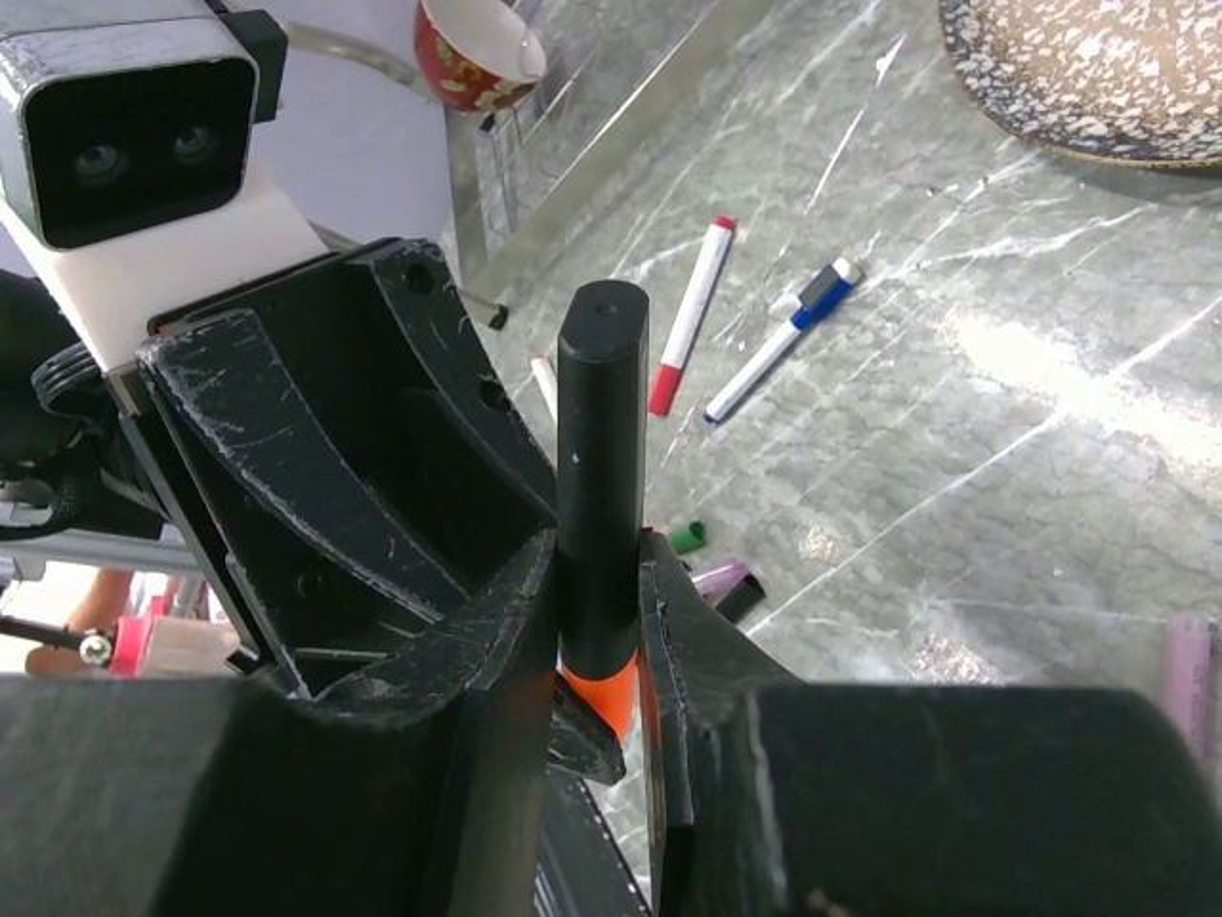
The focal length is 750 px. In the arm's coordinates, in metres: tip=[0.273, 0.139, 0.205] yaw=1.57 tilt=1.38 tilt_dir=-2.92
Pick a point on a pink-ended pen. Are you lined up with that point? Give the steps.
Pink-ended pen: at (1190, 635)
Spot straight below the gripper: (1033, 647)
Error right in the picture ≈ 0.048 m
Error up in the picture ≈ -0.003 m
Picture right, in the arm's axes = (cos(yaw), sin(yaw)) = (cos(1.57), sin(1.57)) = (0.001, 1.000)
Picture up, in the arm's axes = (-sin(yaw), cos(yaw)) = (-1.000, 0.001)
Move = error right × picture right + error up × picture up = 0.048 × (0.001, 1.000) + (-0.003) × (-1.000, 0.001) = (0.003, 0.048) m
Target = tip + move = (0.273, 0.139) + (0.003, 0.048) = (0.276, 0.187) m
Length of the move = √(0.003² + 0.048²) = 0.048 m
Lined up (within 0.02 m)? 0.048 ≥ 0.02, so no
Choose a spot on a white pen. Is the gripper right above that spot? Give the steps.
White pen: at (837, 277)
Spot straight below the gripper: (1033, 647)
Error right in the picture ≈ -0.049 m
Error up in the picture ≈ 0.178 m
Picture right, in the arm's axes = (cos(yaw), sin(yaw)) = (cos(1.57), sin(1.57)) = (0.001, 1.000)
Picture up, in the arm's axes = (-sin(yaw), cos(yaw)) = (-1.000, 0.001)
Move = error right × picture right + error up × picture up = -0.049 × (0.001, 1.000) + 0.178 × (-1.000, 0.001) = (-0.178, -0.049) m
Target = tip + move = (0.273, 0.139) + (-0.178, -0.049) = (0.095, 0.090) m
Length of the move = √((-0.178)² + (-0.049)²) = 0.185 m
Lined up (within 0.02 m)? 0.185 ≥ 0.02, so no
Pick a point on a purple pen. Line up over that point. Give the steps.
Purple pen: at (718, 577)
Spot straight below the gripper: (1033, 647)
Error right in the picture ≈ -0.139 m
Error up in the picture ≈ 0.049 m
Picture right, in the arm's axes = (cos(yaw), sin(yaw)) = (cos(1.57), sin(1.57)) = (0.001, 1.000)
Picture up, in the arm's axes = (-sin(yaw), cos(yaw)) = (-1.000, 0.001)
Move = error right × picture right + error up × picture up = -0.139 × (0.001, 1.000) + 0.049 × (-1.000, 0.001) = (-0.049, -0.139) m
Target = tip + move = (0.273, 0.139) + (-0.049, -0.139) = (0.224, 0.000) m
Length of the move = √((-0.049)² + (-0.139)²) = 0.147 m
Lined up before the move (within 0.02 m)? 0.147 ≥ 0.02, so no
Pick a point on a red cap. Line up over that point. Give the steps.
Red cap: at (669, 373)
Spot straight below the gripper: (1033, 647)
Error right in the picture ≈ -0.169 m
Error up in the picture ≈ 0.178 m
Picture right, in the arm's axes = (cos(yaw), sin(yaw)) = (cos(1.57), sin(1.57)) = (0.001, 1.000)
Picture up, in the arm's axes = (-sin(yaw), cos(yaw)) = (-1.000, 0.001)
Move = error right × picture right + error up × picture up = -0.169 × (0.001, 1.000) + 0.178 × (-1.000, 0.001) = (-0.178, -0.169) m
Target = tip + move = (0.273, 0.139) + (-0.178, -0.169) = (0.095, -0.030) m
Length of the move = √((-0.178)² + (-0.169)²) = 0.245 m
Lined up before the move (within 0.02 m)? 0.245 ≥ 0.02, so no
